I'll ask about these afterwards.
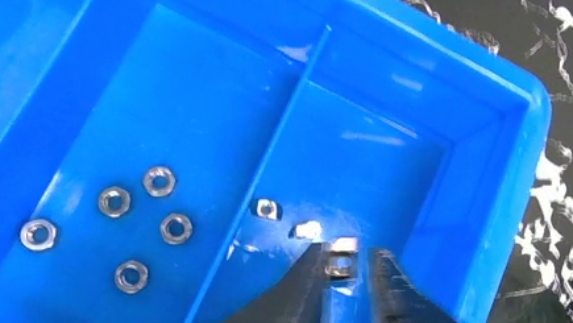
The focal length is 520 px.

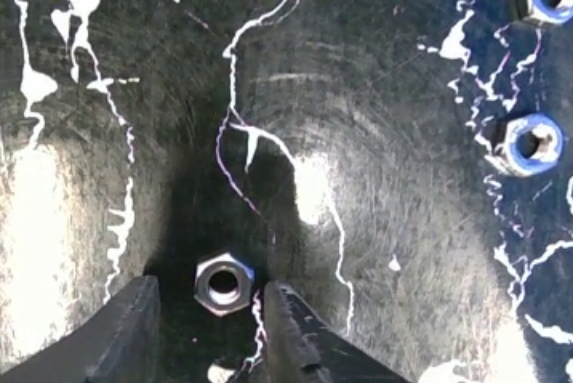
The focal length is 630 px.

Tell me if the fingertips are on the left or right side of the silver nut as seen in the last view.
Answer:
left
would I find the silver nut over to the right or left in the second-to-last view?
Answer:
left
